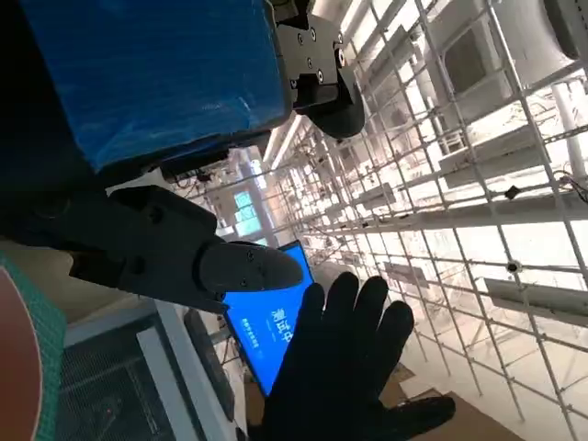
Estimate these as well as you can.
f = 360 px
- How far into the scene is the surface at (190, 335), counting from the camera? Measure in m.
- Approx. 1.001 m.
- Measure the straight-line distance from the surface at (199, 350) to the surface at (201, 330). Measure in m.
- Approx. 0.094 m.
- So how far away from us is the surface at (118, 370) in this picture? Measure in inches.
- Approx. 40.7 in.
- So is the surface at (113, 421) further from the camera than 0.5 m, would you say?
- Yes.
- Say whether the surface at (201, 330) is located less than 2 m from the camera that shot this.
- Yes.
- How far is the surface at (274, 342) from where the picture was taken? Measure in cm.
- Approx. 112.2 cm.
